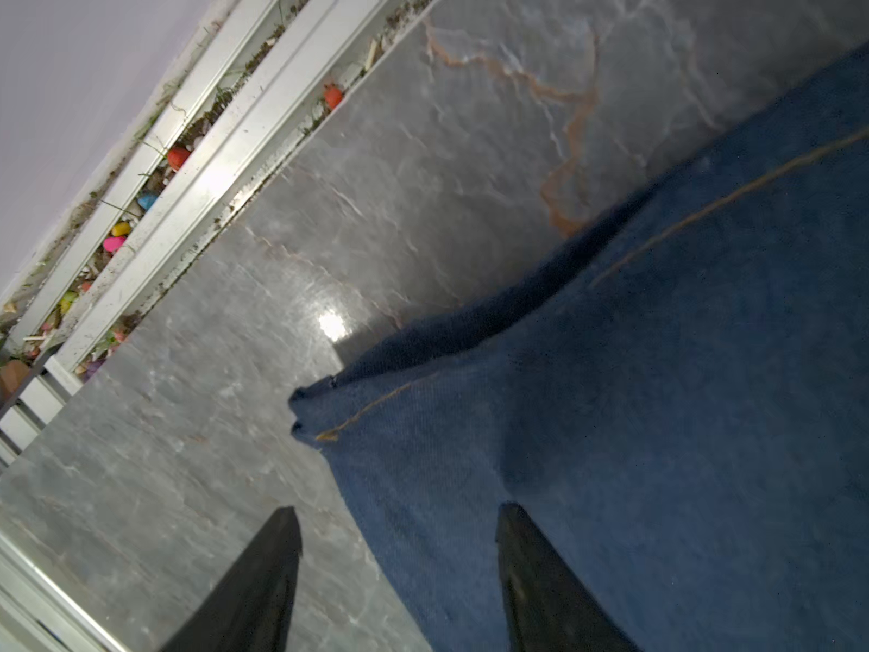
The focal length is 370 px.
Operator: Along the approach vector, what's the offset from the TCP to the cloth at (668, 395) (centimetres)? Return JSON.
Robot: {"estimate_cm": 1.4}
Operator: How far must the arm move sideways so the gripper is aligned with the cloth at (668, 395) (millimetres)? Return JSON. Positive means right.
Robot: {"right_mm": 73}
